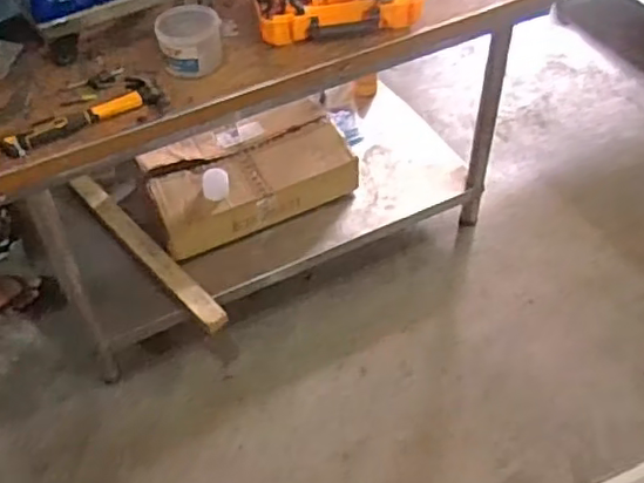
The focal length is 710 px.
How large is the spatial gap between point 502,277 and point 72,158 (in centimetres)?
114.2

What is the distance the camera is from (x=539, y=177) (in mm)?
2074

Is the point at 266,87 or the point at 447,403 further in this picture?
the point at 447,403

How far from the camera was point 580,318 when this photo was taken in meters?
1.740

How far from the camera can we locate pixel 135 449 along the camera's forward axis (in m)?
1.564

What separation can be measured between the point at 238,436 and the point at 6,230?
91.2cm

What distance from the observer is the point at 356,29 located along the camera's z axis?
1306 mm

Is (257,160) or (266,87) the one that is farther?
(257,160)

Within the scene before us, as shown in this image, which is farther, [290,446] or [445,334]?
[445,334]

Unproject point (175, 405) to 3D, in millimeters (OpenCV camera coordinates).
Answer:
(-332, 367, 1619)

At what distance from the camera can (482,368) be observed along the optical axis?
5.636 feet

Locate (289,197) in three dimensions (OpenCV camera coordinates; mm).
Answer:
(-81, -108, 1725)

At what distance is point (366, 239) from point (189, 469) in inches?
26.61

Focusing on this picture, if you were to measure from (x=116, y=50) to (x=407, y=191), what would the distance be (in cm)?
88.0

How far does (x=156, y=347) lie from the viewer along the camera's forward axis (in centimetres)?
179.4

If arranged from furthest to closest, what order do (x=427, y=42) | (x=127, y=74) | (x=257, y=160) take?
(x=257, y=160)
(x=427, y=42)
(x=127, y=74)

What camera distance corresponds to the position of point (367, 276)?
1.846m

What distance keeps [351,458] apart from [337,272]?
1.434 feet

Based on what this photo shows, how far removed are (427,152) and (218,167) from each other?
62.0 cm

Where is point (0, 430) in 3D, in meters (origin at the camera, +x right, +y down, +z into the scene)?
(-0.729, 0.428, 1.604)

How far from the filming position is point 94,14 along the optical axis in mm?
1266

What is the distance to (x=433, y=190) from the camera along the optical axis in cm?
191.5

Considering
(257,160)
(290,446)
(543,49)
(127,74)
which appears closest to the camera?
(127,74)
